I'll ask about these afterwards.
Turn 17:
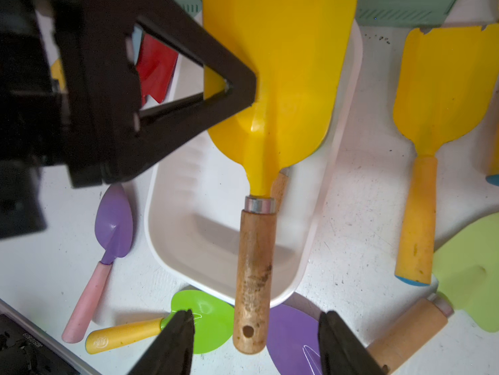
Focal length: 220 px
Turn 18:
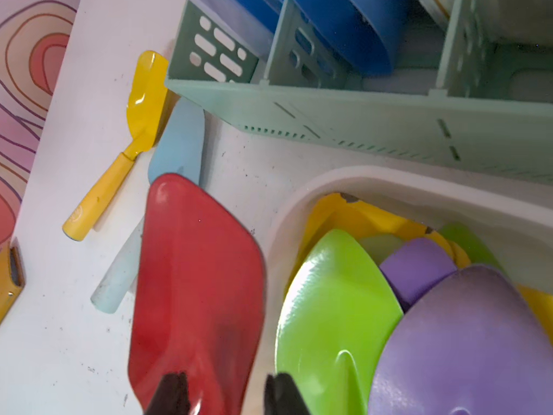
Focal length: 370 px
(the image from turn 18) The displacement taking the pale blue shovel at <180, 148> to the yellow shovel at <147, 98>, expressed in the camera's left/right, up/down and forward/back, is 3.7 centimetres left, 5.0 centimetres up and 3.0 centimetres forward.
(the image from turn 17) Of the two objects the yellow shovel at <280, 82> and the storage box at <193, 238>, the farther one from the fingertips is the storage box.
